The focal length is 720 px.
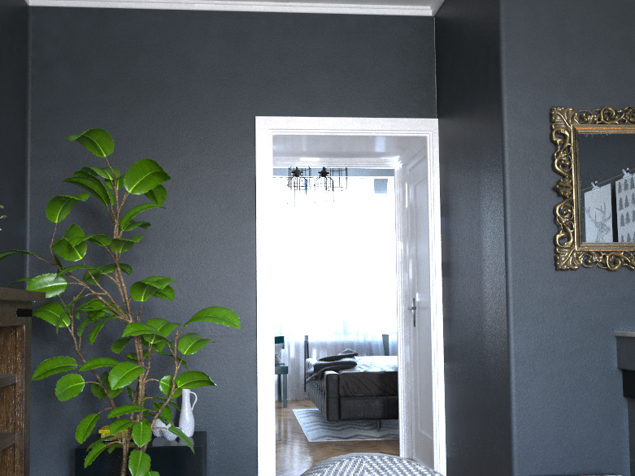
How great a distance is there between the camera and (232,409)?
4.27m

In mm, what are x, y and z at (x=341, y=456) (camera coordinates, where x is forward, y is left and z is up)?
(1304, -45, -400)

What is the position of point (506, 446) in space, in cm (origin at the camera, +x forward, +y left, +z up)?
(333, -88, -97)

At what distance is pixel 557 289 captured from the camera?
337cm

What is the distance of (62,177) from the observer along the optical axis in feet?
14.1

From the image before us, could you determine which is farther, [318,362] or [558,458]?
[318,362]

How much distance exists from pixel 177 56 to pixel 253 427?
7.56ft

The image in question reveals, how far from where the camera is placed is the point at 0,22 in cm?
387

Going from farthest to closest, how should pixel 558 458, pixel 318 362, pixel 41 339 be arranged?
pixel 318 362, pixel 41 339, pixel 558 458

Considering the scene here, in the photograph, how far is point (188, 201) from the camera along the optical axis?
14.3ft

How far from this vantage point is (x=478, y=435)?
12.3ft

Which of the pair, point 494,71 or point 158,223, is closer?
point 494,71

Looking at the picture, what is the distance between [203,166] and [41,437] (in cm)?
186

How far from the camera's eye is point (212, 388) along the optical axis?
4.27 metres

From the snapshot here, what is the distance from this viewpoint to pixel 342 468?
1.26 meters

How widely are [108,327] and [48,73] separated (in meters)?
1.58

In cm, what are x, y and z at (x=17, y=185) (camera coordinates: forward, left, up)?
(411, 172, 30)

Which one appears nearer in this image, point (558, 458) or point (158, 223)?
point (558, 458)

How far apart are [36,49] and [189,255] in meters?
1.55

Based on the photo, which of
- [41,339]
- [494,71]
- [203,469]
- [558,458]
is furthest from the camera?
[41,339]

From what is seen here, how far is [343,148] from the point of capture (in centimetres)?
511

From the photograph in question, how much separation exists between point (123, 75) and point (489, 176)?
2.29m

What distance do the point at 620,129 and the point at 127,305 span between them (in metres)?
2.44
